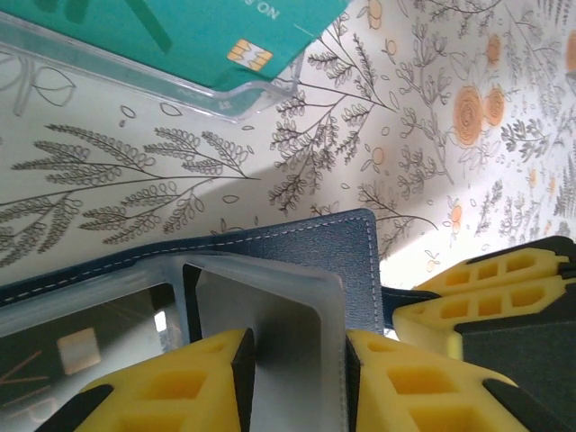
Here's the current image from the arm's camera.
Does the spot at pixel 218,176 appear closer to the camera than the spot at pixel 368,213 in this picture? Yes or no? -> Yes.
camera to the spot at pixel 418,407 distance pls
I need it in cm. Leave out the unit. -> 5.6
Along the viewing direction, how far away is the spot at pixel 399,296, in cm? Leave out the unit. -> 15.0
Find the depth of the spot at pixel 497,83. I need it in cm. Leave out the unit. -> 25.2
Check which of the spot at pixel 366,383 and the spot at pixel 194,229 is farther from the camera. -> spot at pixel 194,229
